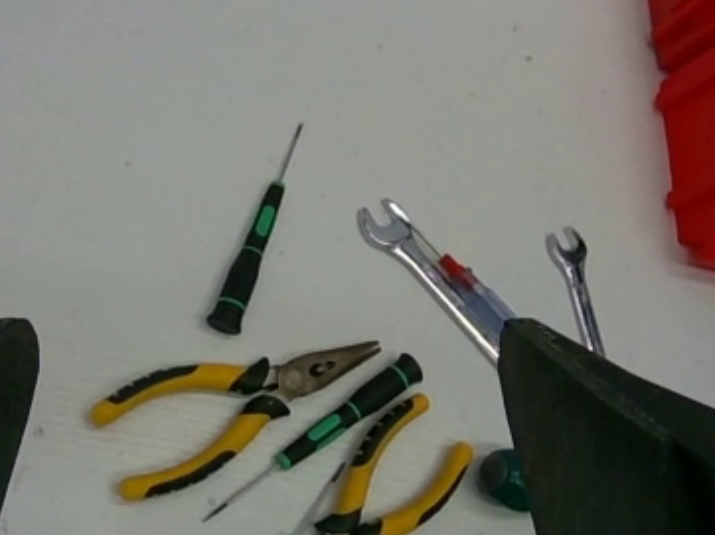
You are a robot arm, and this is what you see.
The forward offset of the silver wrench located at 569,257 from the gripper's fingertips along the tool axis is 0.25 meters.
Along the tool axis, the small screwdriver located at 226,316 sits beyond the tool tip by 0.15 meters.
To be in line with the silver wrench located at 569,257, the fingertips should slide 0.19 meters right.
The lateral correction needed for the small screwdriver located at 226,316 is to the left.
